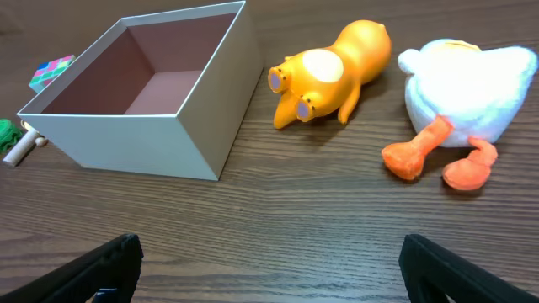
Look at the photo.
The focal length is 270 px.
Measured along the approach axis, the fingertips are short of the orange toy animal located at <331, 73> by 18.1cm.
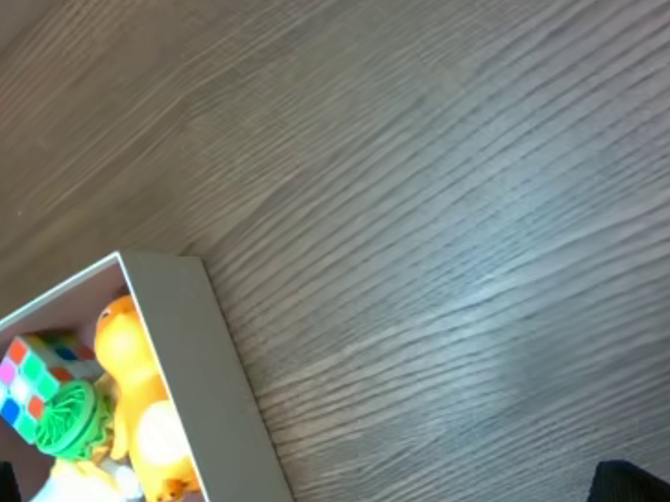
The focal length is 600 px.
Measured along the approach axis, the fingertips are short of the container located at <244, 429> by 24.3cm.
